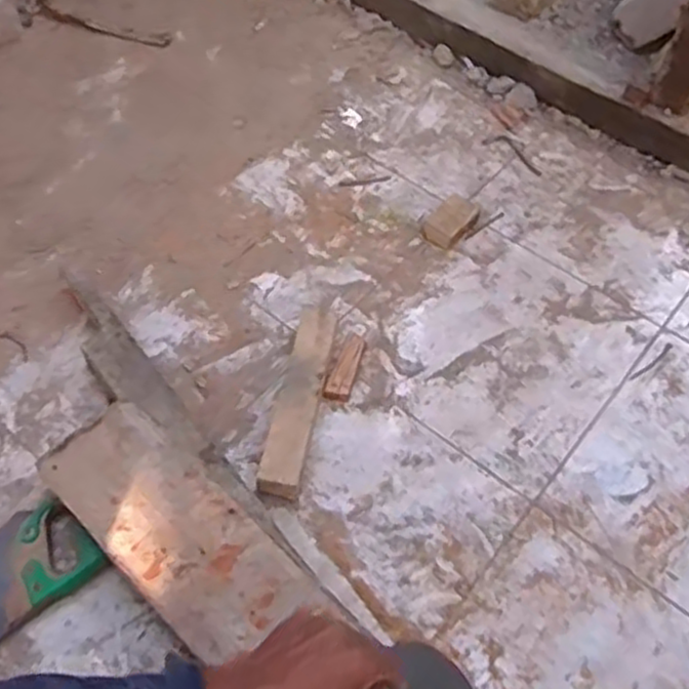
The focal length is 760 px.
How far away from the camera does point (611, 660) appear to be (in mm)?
939

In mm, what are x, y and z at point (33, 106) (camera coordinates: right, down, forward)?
(-640, -491, 1542)

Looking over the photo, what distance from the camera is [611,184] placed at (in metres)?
1.45

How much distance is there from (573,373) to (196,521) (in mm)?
614

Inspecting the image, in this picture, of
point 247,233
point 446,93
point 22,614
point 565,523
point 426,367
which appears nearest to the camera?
point 22,614

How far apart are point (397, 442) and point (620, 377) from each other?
14.50 inches

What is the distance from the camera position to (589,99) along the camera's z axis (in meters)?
1.51

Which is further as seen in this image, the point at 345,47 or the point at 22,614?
the point at 345,47

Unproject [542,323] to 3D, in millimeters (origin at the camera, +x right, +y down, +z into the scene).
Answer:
(322, -34, 1241)

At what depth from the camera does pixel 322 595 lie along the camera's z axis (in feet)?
2.98

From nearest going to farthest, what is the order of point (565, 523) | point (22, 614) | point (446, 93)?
1. point (22, 614)
2. point (565, 523)
3. point (446, 93)

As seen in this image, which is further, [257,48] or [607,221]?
[257,48]

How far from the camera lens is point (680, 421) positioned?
1.14m

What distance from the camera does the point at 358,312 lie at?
1244mm

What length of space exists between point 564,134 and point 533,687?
1.05 meters

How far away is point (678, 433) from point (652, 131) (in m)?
0.65

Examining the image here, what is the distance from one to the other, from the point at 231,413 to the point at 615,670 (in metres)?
0.60

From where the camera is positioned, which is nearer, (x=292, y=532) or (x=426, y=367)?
(x=292, y=532)

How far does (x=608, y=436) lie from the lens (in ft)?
3.69

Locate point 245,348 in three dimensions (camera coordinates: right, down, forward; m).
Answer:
(-0.156, 0.005, 1.195)

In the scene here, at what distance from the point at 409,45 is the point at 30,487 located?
1212mm

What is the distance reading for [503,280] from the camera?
1.29m

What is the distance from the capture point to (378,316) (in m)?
1.25
